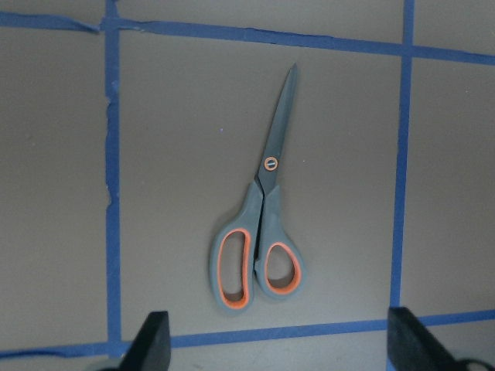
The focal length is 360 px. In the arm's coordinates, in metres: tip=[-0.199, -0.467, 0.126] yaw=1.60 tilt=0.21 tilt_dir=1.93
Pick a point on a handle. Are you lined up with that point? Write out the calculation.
Handle: pixel (244, 223)
Spot straight below the gripper: (233, 252)
Error right in the picture ≈ 0.009 m
Error up in the picture ≈ 0.025 m
Picture right, in the arm's axes = (cos(yaw), sin(yaw)) = (cos(1.60), sin(1.60)) = (-0.029, 1.000)
Picture up, in the arm's axes = (-sin(yaw), cos(yaw)) = (-1.000, -0.029)
Move = error right · picture right + error up · picture up = 0.009 · (-0.029, 1.000) + 0.025 · (-1.000, -0.029) = (-0.025, 0.008) m
Goal = tip + move = (-0.199, -0.467) + (-0.025, 0.008) = (-0.224, -0.459) m
Distance to move = √((-0.025)² + 0.008²) = 0.026 m
Lined up (within 0.02 m)? 0.026 ≥ 0.02, so no
